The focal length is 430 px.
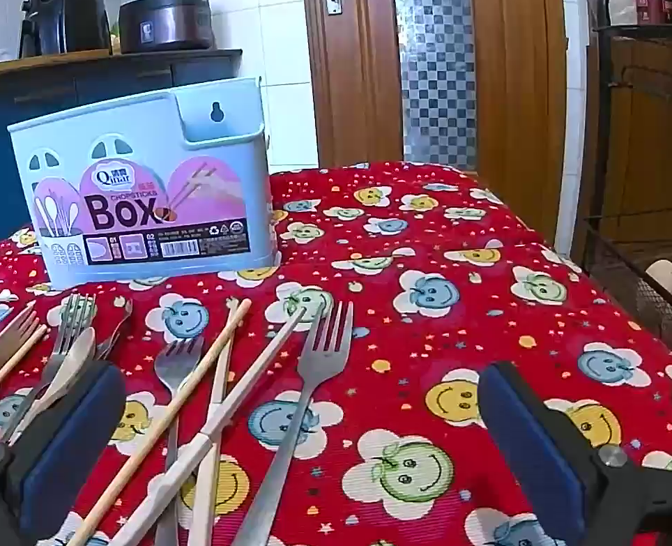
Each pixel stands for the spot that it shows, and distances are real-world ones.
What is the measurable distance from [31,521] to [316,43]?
4.769 ft

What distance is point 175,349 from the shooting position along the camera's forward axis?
0.21 m

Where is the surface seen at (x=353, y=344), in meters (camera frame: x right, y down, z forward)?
(0.009, 0.036, 0.217)

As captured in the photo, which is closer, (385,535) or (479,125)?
(385,535)

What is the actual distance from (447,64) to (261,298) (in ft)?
4.13

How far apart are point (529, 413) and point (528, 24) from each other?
1.43 meters

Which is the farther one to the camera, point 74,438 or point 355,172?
point 355,172

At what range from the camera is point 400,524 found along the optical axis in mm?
123

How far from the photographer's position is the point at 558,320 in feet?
0.69

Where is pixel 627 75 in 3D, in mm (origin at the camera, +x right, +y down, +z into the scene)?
(690, -434, 743)

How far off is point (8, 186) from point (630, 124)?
1308 millimetres

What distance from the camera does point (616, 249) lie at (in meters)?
0.34

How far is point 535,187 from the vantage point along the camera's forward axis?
1342 millimetres

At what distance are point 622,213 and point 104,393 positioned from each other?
1.09 metres

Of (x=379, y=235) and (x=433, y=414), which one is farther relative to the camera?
(x=379, y=235)

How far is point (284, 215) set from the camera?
0.41m

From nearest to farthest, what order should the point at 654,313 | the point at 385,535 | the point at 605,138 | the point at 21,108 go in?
the point at 385,535 → the point at 654,313 → the point at 605,138 → the point at 21,108

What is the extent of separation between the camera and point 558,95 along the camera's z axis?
46.57 inches

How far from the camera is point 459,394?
0.571 ft

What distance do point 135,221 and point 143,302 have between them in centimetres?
5.6

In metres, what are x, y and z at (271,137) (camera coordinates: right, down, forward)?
(-0.231, -0.493, 1.489)

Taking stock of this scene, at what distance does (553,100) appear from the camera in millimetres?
1195

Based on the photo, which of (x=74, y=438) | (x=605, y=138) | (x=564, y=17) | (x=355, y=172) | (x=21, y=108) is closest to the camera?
(x=74, y=438)
